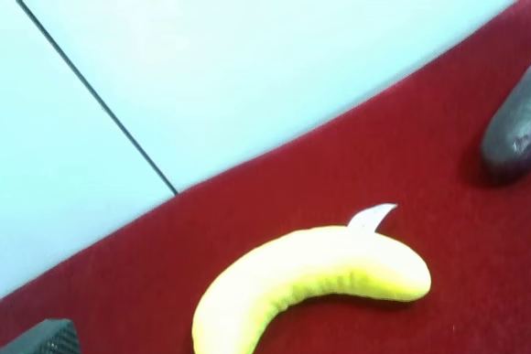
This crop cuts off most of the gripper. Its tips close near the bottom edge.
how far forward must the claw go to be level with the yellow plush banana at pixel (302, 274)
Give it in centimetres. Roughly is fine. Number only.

23

